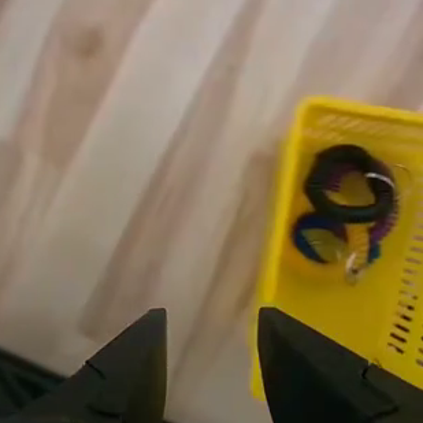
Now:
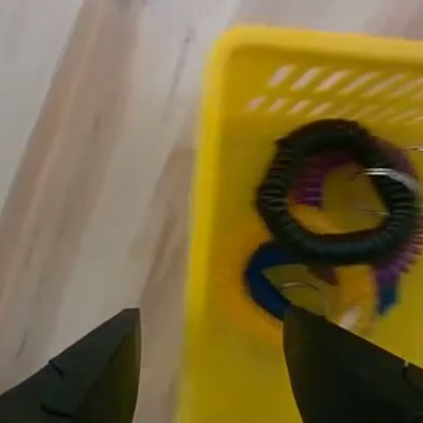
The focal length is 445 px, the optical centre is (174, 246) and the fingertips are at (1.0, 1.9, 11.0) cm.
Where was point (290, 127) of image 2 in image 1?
[324, 147]
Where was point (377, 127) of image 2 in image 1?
[372, 150]
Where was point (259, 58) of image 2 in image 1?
[316, 111]
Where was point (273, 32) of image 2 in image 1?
[332, 97]
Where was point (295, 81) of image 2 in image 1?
[331, 123]
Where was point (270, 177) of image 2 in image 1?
[312, 173]
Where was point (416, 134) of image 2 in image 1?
[393, 155]
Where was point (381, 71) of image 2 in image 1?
[377, 121]
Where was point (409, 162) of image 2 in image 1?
[390, 171]
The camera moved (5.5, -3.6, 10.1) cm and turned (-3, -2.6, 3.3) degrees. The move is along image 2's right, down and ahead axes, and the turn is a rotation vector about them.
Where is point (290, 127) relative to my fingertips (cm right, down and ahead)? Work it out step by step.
Same point in image 1: (324, 147)
Lens distortion: small
Corrected for the turn = (324, 147) rotated by (3, 2.6, -3.3) degrees = (342, 111)
Shift in x = 342 - 290 = 52 px
Pixels from centre = 342 - 174 = 168 px
Depth = (focal length * move right - pixels from centre * move ahead) / shift = (445 * 5.5 - 168 * 10.1) / 52 = (2447.5 - 1696.8) / 52 = 750.7 / 52 = 14.4 cm
Right of the camera = (x - centre x) * depth / focal length = (290 - 174) * 14.4 / 445 = 3.8 cm
Down from the camera = (y - centre y) * depth / focal length = (127 - 246) * 14.4 / 445 = -3.9 cm
From the fingertips = (right, down, depth) - fingertips = (3.8, -3.9, 14.4) - (1.0, 1.9, 11.0) = (2.8, -5.8, 3.4) cm
Between the fingers? no
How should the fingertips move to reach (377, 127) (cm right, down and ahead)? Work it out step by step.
Same point in image 1: (372, 150)
Lens distortion: small, but the shift is too small to rely on once the turn is undone
Depth ~ 15.1 cm
Right of the camera = (x - centre x) * depth / focal length = (377 - 174) * 15.1 / 445 = 6.9 cm
Down from the camera = (y - centre y) * depth / focal length = (127 - 246) * 15.1 / 445 = -4.0 cm
From the fingertips = (right, down, depth) - fingertips = (6.9, -4.0, 15.1) - (1.0, 1.9, 11.0) = (5.9, -5.9, 4.1) cm
Between the fingers? no
